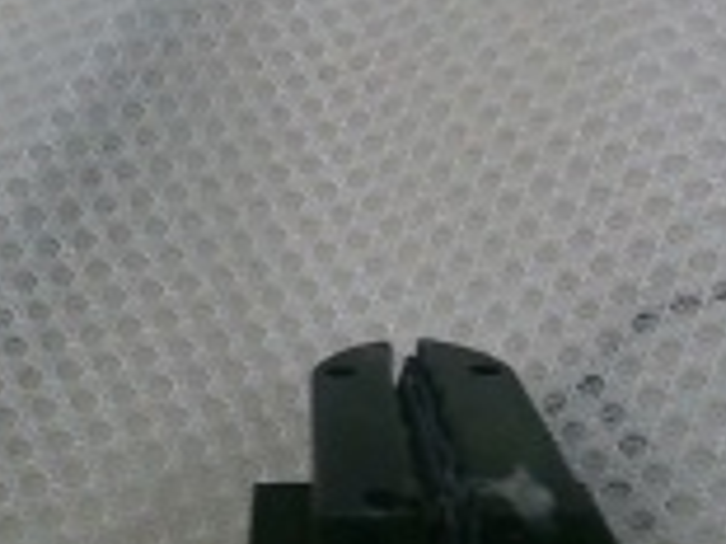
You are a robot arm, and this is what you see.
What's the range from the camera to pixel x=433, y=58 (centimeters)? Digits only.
15.7
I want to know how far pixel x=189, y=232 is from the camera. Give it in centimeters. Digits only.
14.5
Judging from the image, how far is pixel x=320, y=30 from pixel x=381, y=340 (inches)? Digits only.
2.6
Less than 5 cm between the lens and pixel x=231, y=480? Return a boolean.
false
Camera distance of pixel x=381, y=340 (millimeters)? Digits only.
112
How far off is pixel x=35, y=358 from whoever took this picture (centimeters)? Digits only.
13.5
